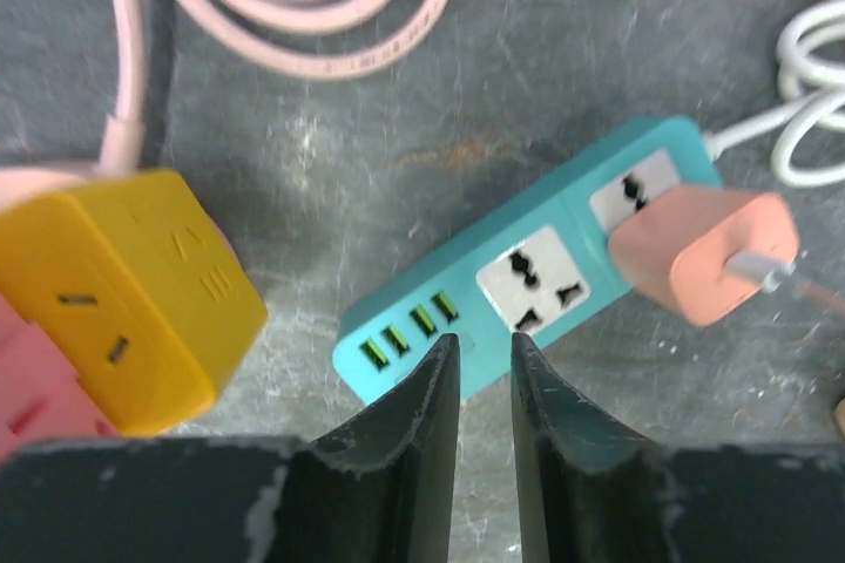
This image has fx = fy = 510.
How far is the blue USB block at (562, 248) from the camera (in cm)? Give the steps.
Actual size ≈ 15.5 cm
Edge pixels: (353, 389), (706, 153)
Size in pixels = √((706 − 353)² + (389 − 153)²) = 425 px
Distance from the camera = focal length × actual size / size in pixels = 510 × 15.5 / 425 = 18.6 cm
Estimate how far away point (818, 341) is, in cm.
25.9
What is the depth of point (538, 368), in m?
0.112
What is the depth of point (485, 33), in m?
0.189
